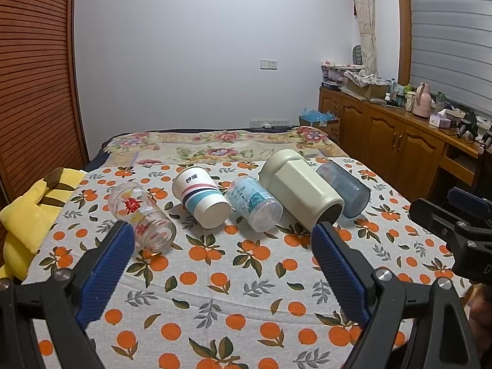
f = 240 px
Input: how wide would u say the cream faceted mug at 301,190 is
A: 7.5 cm
B: 1.6 cm
C: 2.7 cm
D: 4.5 cm
Output: A
Input: Which sits closer to the camera, the orange-print cloth at 226,290 or the blue translucent cup at 344,188, in this frame?
A: the orange-print cloth
B: the blue translucent cup
Output: A
Input: Could you figure out which of the cream faceted mug at 301,190 and the yellow plush toy at 29,215 is farther away?
A: the cream faceted mug
B: the yellow plush toy
Output: B
Input: Give me the range from the camera to the wooden sideboard at 403,132.
A: 68.5 cm
B: 130.9 cm
C: 249.8 cm
D: 35.9 cm
Output: B
